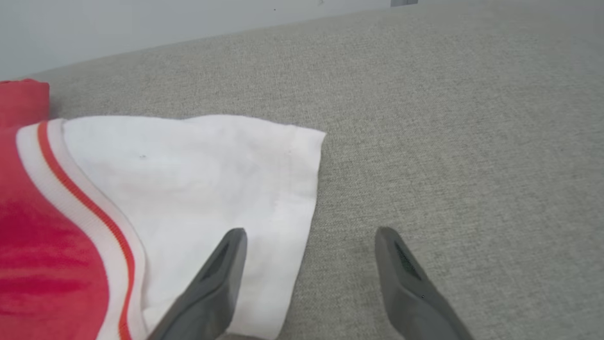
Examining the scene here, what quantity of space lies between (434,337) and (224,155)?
101 millimetres

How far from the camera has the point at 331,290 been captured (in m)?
0.122

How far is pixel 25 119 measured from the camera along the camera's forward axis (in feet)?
0.613

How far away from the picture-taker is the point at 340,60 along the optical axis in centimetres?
22.9

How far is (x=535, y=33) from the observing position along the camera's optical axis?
0.807ft

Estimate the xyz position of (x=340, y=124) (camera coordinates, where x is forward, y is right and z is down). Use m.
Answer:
(0.181, 0.022, -0.026)

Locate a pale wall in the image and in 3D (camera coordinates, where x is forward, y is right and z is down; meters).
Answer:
(151, 3), at (0.386, -0.184, -0.203)

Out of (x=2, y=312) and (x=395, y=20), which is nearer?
(x=2, y=312)

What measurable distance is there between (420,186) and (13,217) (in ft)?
0.553

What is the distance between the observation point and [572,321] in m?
0.108

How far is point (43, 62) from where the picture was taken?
1.329 ft

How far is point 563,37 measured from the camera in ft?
0.790

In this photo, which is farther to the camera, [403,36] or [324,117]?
[403,36]

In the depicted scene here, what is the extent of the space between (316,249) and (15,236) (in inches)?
4.61

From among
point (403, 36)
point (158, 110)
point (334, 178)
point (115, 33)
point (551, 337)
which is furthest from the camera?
point (115, 33)

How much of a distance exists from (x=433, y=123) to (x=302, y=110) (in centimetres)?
7.5

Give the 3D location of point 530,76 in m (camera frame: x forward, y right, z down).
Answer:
(0.205, 0.149, -0.062)

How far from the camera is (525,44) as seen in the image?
235mm
